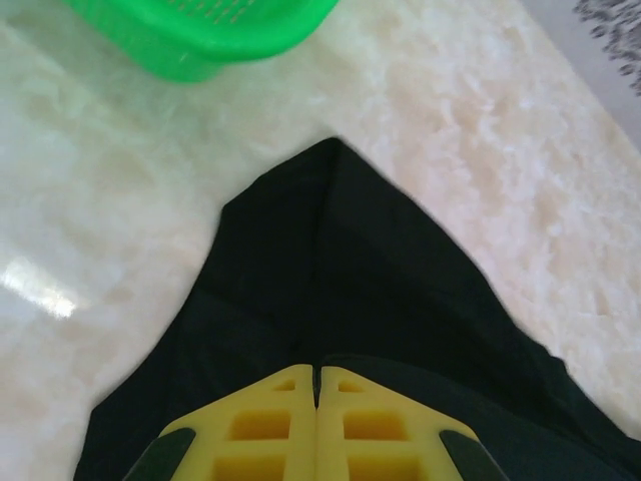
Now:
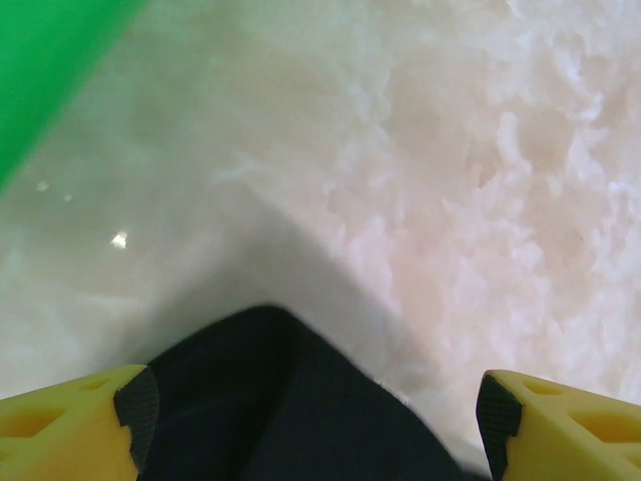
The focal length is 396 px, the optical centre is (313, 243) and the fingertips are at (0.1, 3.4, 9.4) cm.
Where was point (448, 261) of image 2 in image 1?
[421, 167]
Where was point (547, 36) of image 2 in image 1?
[460, 66]
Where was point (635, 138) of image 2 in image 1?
[515, 125]
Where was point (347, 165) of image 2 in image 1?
[368, 108]
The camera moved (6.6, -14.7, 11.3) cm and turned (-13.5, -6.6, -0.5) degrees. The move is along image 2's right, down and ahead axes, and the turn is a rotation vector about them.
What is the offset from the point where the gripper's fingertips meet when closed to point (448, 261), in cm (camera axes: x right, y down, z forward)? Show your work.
In image 1: (421, 167)
Lens distortion: small
Corrected for the turn = (421, 167) rotated by (13.5, 6.6, 0.5) degrees = (484, 59)
Parallax in y = 59 - 261 = -202 px
Pixels from centre = 59 - 243 = -184 px
Depth = (focal length * move down - pixels from centre * move ahead) / parallax = (396 * (-14.7) - (-184) * 11.3) / (-202) = (-5821.2 - (-2079.2)) / (-202) = -3742 / (-202) = 18.5 cm
Right of the camera = (x - centre x) * depth / focal length = (448 - 313) * 18.5 / 396 = 6.3 cm
Down from the camera = (y - centre y) * depth / focal length = (261 - 243) * 18.5 / 396 = 0.8 cm
Offset = (right, down, depth) - fingertips = (6.3, 0.8, 18.5) - (0.1, 3.4, 9.4) = (6.2, -2.6, 9.1) cm
Would the fingertips close on that exact spot? no
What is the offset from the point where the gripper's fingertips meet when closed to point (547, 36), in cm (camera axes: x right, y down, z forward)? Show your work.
In image 1: (460, 66)
Lens distortion: small
Corrected for the turn = (460, 66) rotated by (13.5, 6.6, 0.5) degrees = (546, -75)
Parallax in y = -75 - 36 = -111 px
Pixels from centre = -75 - 243 = -318 px
Depth = (focal length * move down - pixels from centre * move ahead) / parallax = (396 * (-14.7) - (-318) * 11.3) / (-111) = (-5821.2 - (-3593.4)) / (-111) = -2227.8 / (-111) = 20.1 cm
Right of the camera: about 12.0 cm
Down from the camera: about -10.7 cm
Offset = (right, down, depth) - fingertips = (12.0, -10.7, 20.1) - (0.1, 3.4, 9.4) = (11.9, -14.1, 10.7) cm
Would the fingertips close on that exact spot? no
